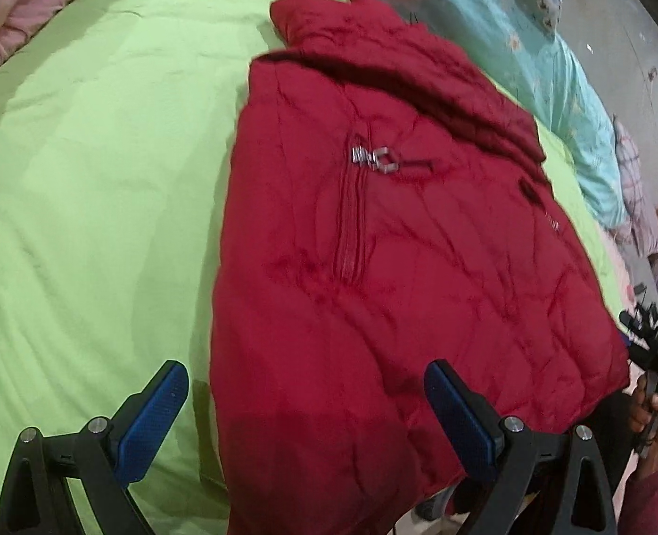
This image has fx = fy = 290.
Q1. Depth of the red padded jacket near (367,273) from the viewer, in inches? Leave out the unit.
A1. 5.6

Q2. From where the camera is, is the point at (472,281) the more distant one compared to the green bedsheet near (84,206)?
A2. yes

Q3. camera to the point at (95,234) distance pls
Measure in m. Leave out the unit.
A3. 0.124

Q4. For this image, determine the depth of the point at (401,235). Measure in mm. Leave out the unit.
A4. 173

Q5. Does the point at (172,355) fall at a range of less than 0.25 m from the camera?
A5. yes

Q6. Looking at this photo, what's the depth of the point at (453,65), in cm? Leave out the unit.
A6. 27.9

